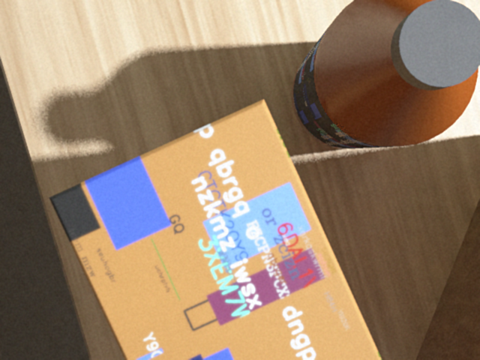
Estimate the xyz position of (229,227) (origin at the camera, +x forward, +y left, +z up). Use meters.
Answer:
(0.154, 0.002, -0.011)

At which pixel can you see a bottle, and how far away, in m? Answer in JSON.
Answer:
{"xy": [388, 73], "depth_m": 0.262}

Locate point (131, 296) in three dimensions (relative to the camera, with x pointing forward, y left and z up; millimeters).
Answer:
(154, 24, -26)

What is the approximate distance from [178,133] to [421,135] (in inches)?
7.39

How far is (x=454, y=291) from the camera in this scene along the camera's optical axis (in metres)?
0.426

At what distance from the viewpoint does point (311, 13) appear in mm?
438

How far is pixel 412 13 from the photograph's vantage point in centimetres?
23.6

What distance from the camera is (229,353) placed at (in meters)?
0.155

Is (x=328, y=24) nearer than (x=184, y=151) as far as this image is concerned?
No

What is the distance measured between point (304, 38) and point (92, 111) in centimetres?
14.3

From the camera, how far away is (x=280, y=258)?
6.08 inches

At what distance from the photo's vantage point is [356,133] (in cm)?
29.9

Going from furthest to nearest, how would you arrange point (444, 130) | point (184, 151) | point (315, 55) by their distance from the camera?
point (315, 55) → point (444, 130) → point (184, 151)

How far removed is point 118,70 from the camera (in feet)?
1.437

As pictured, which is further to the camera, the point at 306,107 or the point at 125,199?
the point at 306,107

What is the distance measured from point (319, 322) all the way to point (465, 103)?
173 mm

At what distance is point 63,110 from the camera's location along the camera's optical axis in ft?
1.439

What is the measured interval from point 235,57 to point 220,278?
30.1 cm
